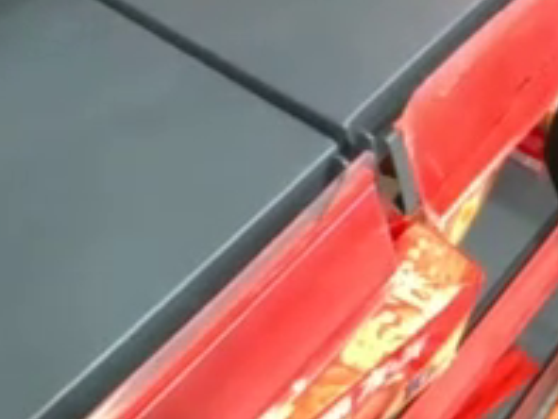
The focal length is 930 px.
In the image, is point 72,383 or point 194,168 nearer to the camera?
point 72,383

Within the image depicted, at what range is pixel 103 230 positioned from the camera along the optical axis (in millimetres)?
241

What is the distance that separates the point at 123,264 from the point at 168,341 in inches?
1.10

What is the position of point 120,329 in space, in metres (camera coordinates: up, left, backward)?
(-0.029, 0.039, -0.223)

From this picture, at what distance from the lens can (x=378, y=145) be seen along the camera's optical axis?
0.275 m

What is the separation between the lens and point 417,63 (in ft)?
0.965

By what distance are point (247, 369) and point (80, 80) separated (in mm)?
100

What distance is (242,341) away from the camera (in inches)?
9.59

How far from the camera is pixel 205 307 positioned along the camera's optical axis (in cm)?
24.0

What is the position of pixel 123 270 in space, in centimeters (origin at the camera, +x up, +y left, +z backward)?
(-1.6, 4.0, -23.4)

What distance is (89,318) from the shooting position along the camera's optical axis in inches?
8.82

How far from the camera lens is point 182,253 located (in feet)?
0.786

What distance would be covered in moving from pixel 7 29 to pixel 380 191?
0.418ft

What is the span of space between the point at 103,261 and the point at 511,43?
153 mm

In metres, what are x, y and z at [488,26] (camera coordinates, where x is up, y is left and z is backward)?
(0.056, -0.062, -0.296)

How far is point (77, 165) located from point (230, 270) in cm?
5.2

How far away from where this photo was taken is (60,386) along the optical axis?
0.212 metres

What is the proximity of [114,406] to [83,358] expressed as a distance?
1.4cm

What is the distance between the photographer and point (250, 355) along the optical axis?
24.8 centimetres
